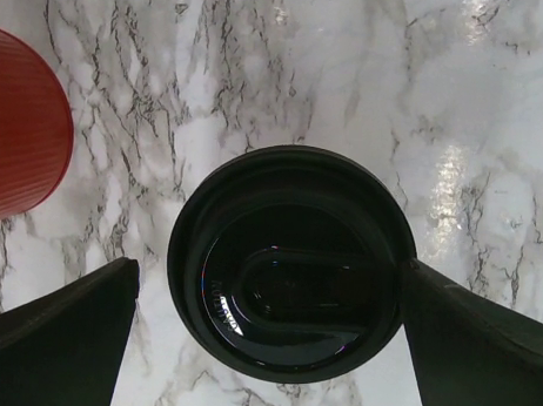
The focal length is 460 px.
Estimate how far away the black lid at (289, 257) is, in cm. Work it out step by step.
Physical size ~ 8.2 cm
Opposite edges: (262, 377), (315, 149)
Size in the image = sqrt((315 - 262)**2 + (377 - 149)**2) = 234 px
Distance from the camera = focal length * physical size / size in the image = 460 * 8.2 / 234 = 16.1 cm
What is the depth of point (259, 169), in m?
0.155
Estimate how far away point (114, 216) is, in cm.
26.2
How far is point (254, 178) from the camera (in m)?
0.154
